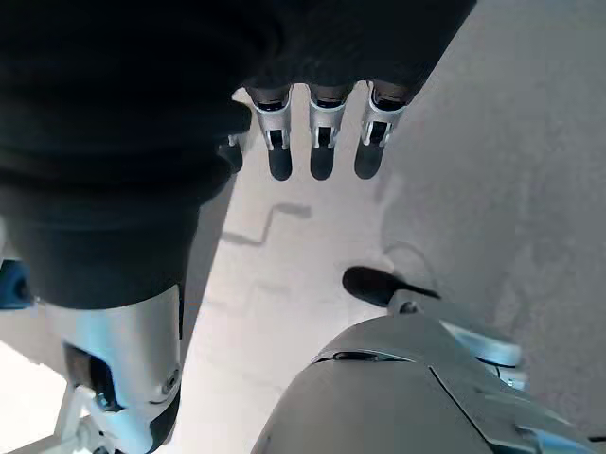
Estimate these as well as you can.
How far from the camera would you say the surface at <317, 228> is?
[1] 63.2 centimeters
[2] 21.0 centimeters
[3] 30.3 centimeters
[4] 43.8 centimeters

[1] 63.2 centimeters

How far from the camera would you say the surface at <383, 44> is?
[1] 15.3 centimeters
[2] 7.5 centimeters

[2] 7.5 centimeters

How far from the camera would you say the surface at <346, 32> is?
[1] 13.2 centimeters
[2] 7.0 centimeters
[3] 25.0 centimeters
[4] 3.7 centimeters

[2] 7.0 centimeters

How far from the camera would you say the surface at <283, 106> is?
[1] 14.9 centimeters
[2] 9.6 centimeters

[1] 14.9 centimeters

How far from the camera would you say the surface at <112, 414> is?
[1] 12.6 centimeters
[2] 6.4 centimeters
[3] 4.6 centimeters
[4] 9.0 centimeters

[4] 9.0 centimeters

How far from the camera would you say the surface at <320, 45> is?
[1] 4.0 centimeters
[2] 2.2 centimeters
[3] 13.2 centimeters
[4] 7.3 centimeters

[4] 7.3 centimeters

